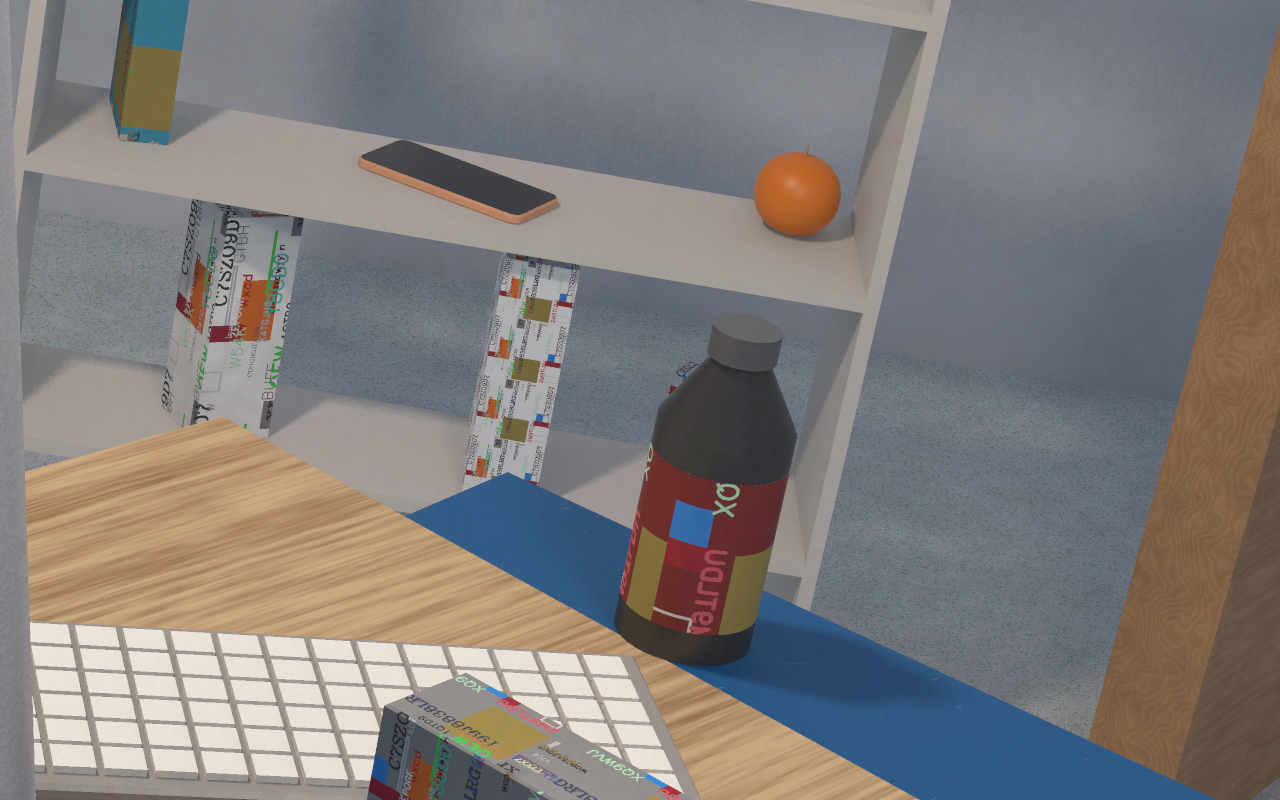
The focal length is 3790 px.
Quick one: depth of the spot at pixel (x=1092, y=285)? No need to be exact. 4.2 meters
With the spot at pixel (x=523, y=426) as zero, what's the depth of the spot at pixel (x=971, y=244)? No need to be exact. 1.1 meters
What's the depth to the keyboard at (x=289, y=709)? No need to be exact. 1.5 meters
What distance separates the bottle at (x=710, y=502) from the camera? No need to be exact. 1.6 meters
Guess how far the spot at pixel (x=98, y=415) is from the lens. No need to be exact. 3.1 meters
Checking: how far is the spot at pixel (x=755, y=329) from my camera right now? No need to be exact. 1.6 meters
